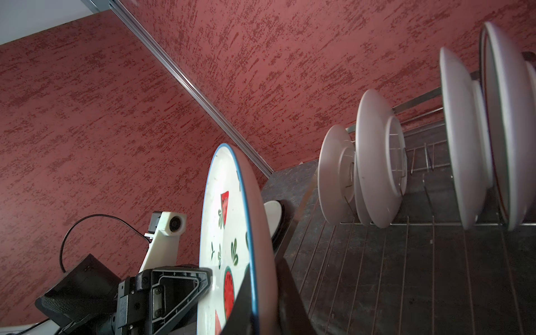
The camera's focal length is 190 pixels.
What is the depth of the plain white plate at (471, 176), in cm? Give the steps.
Actual span ≈ 15.1 cm
Edge pixels: (457, 57), (478, 215)
Span in the image = √((478 − 457)² + (215 − 57)²) = 159 px
Distance = focal length × actual span ÷ span in the image = 190 × 15.1 ÷ 159 = 18.0 cm
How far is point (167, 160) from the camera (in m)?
0.757
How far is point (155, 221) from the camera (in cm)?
27.4
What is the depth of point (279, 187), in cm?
78.0
